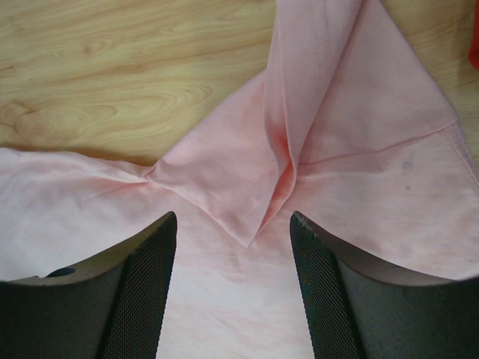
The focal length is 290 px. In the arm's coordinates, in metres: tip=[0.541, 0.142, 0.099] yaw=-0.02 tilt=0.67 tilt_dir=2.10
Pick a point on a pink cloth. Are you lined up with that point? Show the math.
Pink cloth: pixel (343, 134)
Going straight down, the gripper lands at: (273, 178)
Error right in the picture ≈ 0.045 m
Error up in the picture ≈ 0.034 m
Picture right, in the arm's axes = (cos(yaw), sin(yaw)) = (cos(-0.02), sin(-0.02)) = (1.000, -0.020)
Picture up, in the arm's axes = (-sin(yaw), cos(yaw)) = (0.020, 1.000)
Move = error right × picture right + error up × picture up = 0.045 × (1.000, -0.020) + 0.034 × (0.020, 1.000) = (0.046, 0.033) m
New position = tip + move = (0.541, 0.142) + (0.046, 0.033) = (0.587, 0.175) m
Length of the move = √(0.046² + 0.033²) = 0.057 m
Lined up (within 0.02 m)? 0.057 ≥ 0.02, so no
